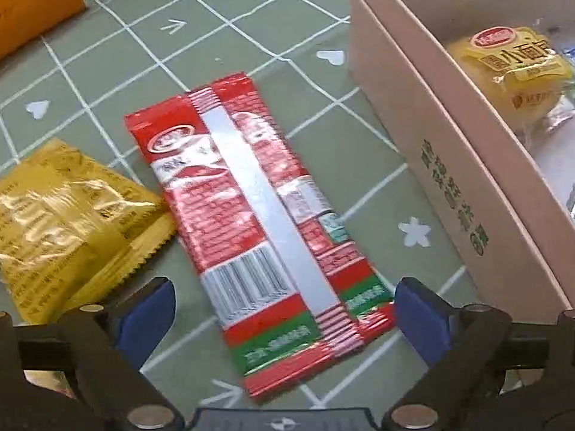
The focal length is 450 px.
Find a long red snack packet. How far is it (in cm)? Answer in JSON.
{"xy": [295, 295], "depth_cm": 15.8}
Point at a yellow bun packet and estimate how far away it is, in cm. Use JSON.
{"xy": [68, 228], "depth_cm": 16.0}
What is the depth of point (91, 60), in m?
0.26
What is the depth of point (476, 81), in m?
0.18
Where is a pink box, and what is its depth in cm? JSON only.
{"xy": [389, 24], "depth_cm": 17.1}
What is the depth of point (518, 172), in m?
0.12
